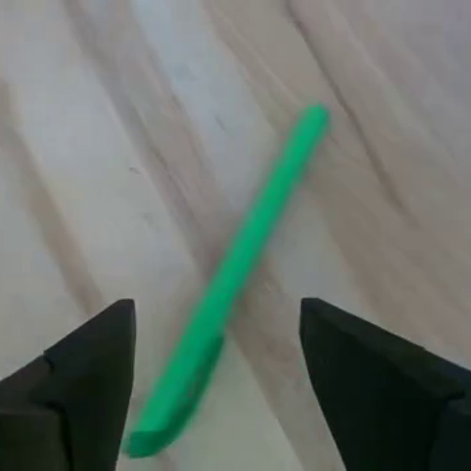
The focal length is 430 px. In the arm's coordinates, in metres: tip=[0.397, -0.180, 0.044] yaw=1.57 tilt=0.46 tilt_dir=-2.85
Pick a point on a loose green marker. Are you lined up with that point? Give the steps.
Loose green marker: at (236, 274)
Where the gripper would land: (220, 303)
Offset right in the image ≈ 0.006 m
Offset up in the image ≈ 0.011 m
Image right, in the arm's axes = (cos(yaw), sin(yaw)) = (cos(1.57), sin(1.57)) = (0.001, 1.000)
Image up, in the arm's axes = (-sin(yaw), cos(yaw)) = (-1.000, 0.001)
Move = offset right * image right + offset up * image up = 0.006 * (0.001, 1.000) + 0.011 * (-1.000, 0.001) = (-0.011, 0.006) m
Target = tip + move = (0.397, -0.180) + (-0.011, 0.006) = (0.386, -0.174) m
Distance to move = sqrt((-0.011)^2 + 0.006^2) = 0.013 m
Lined up (within 0.02 m)? 0.013 < 0.02, so yes
